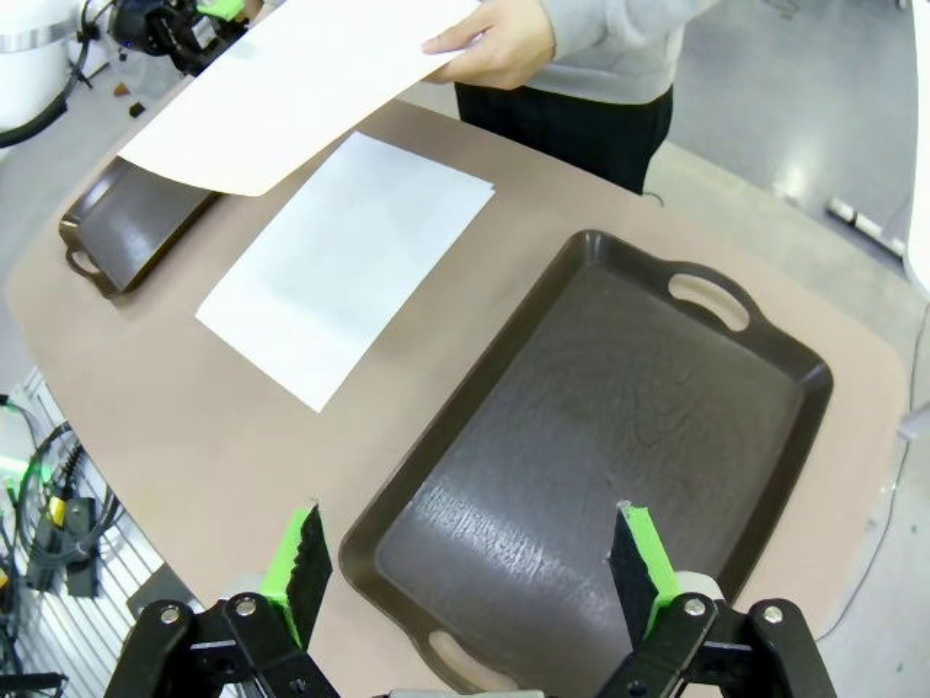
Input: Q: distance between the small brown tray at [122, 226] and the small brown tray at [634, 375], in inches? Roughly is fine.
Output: 28 in.
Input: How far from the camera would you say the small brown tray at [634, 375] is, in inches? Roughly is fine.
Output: 18 in.
